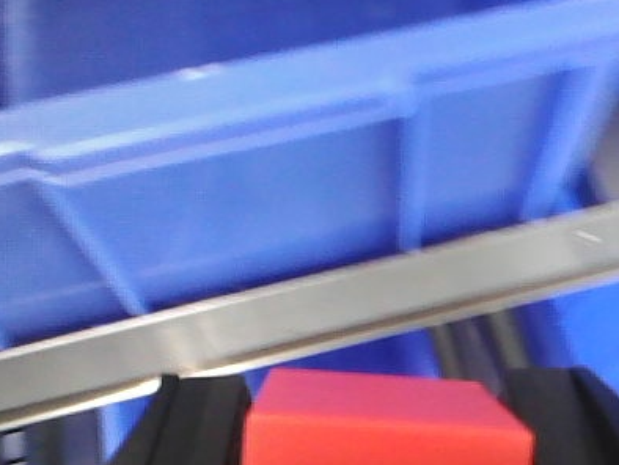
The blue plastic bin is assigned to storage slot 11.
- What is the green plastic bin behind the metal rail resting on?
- The plastic bin behind the rail is blue, not green, and what it rests on isn't clear from this view.
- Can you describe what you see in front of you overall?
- A red, box-like object sits at the bottom of the view between dark gripper fingers. Behind it, a grey metal rail runs diagonally across the scene in front of a ribbed blue plastic bin. The image is quite blurry.
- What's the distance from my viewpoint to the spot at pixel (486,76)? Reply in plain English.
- The distance from the camera to the spot at pixel (486,76) is 27.7 centimeters.
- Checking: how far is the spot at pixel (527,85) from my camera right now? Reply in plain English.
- Seen from the camera, the spot at pixel (527,85) lies at a depth of 29.7 centimeters.
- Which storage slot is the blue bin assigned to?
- Slot 11.
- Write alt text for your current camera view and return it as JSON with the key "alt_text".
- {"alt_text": "Blurry close-up of a red block between dark gripper fingers, with a metal rail and a blue plastic bin behind it."}
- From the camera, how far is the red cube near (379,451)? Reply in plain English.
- The z-distance from the camera to the red cube near (379,451) is 8.6 centimeters.
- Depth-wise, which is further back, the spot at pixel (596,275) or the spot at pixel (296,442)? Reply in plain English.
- Of the spot at pixel (596,275) and the spot at pixel (296,442), the more remote from the camera is the spot at pixel (596,275).
